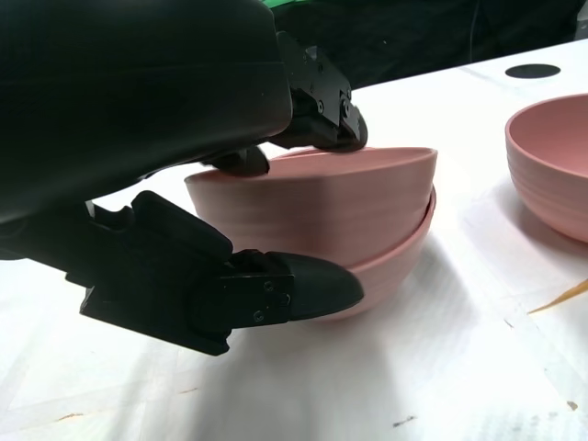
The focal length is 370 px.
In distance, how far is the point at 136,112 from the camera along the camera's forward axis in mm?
61

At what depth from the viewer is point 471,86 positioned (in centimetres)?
45.8

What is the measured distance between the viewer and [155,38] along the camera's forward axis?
6.2 cm

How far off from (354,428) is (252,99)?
0.14 metres

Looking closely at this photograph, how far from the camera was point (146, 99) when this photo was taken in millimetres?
62

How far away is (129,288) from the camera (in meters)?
0.09

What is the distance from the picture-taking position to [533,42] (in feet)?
2.62

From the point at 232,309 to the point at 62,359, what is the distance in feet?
0.55

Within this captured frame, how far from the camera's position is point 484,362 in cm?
16.3

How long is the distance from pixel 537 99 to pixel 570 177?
0.28 m

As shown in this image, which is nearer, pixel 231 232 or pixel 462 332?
pixel 231 232

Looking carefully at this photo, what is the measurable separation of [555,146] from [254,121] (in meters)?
0.26

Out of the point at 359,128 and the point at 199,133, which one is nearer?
the point at 199,133

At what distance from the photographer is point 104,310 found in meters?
0.08

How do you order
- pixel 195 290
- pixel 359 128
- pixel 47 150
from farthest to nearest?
pixel 359 128, pixel 195 290, pixel 47 150

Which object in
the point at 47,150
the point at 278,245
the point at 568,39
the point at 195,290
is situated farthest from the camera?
the point at 568,39

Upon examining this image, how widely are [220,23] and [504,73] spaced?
525mm

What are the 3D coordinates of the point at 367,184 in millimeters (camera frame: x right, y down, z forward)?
(26, -13, 135)

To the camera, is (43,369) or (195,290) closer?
(195,290)

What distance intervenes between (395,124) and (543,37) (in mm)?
657

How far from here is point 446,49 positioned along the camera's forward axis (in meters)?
0.78

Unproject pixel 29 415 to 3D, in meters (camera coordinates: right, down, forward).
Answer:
(-0.134, 0.097, 0.180)

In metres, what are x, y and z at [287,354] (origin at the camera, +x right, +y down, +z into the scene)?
(-0.006, 0.068, 0.185)
